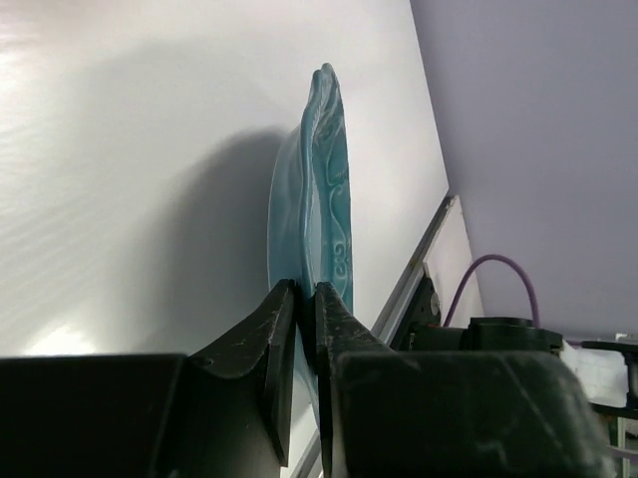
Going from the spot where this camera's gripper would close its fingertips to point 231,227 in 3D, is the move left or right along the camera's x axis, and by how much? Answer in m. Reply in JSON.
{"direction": "left", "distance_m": 0.046}

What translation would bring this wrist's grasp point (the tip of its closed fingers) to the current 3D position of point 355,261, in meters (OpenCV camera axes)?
(0.035, -0.002, 0.197)

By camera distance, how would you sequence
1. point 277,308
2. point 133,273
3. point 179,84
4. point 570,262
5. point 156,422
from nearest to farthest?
point 156,422 → point 277,308 → point 133,273 → point 179,84 → point 570,262

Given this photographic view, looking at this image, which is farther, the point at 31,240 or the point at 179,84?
the point at 179,84

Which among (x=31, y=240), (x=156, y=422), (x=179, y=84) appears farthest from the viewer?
(x=179, y=84)

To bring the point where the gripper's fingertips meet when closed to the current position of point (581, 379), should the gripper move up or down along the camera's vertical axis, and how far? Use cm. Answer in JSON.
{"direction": "down", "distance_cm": 11.6}

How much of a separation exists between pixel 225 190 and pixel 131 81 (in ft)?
0.235

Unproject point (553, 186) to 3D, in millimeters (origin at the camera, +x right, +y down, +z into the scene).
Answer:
(329, -83, 549)

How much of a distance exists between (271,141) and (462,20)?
1.252 ft

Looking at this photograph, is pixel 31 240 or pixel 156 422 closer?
pixel 156 422

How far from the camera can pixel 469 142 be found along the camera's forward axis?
1.866 feet

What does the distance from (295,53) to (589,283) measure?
57.8 centimetres

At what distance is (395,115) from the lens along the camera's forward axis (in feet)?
1.412

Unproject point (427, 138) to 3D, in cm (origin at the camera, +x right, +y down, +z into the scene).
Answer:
(13.9, -14.0, 51.5)

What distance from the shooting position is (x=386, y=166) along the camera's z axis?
0.407 meters

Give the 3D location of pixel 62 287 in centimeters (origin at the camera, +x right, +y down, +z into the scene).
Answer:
(-10.1, 1.7, 15.0)

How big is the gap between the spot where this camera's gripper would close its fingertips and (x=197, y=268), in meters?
0.082

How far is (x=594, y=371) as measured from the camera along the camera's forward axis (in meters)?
0.394

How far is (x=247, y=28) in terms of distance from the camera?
0.792ft

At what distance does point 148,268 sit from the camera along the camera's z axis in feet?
0.594

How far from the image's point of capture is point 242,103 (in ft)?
0.775

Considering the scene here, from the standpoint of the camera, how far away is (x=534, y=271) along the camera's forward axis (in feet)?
2.087

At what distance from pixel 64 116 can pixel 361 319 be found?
0.270 m

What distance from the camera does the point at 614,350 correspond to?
447 millimetres

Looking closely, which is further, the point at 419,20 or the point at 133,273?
the point at 419,20

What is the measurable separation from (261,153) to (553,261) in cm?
54.9

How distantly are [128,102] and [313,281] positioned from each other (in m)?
0.120
